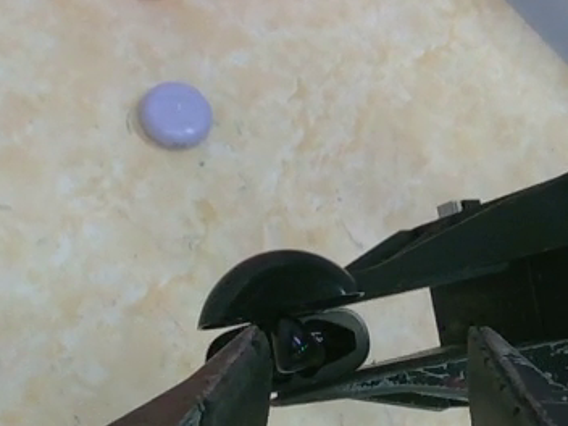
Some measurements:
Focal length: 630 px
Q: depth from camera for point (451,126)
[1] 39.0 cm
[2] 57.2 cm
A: 2
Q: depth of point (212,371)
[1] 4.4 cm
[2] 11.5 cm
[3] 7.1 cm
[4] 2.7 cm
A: 2
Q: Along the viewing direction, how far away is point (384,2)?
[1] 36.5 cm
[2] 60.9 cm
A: 2
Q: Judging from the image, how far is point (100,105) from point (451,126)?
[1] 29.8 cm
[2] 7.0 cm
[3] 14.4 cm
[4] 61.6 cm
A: 1
